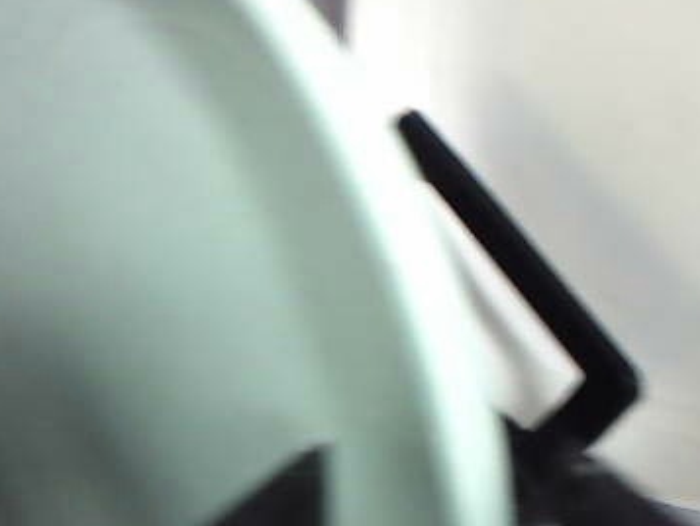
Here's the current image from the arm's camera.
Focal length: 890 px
- the green plate at (97, 271) camera depth: 0.20 meters
- Euclidean the green plate at (97, 271)–the spot at pixel (473, 271): 0.13 meters
- range to the spot at pixel (473, 271): 0.29 meters
- which farther the spot at pixel (438, 263) or the spot at pixel (616, 218): the spot at pixel (616, 218)
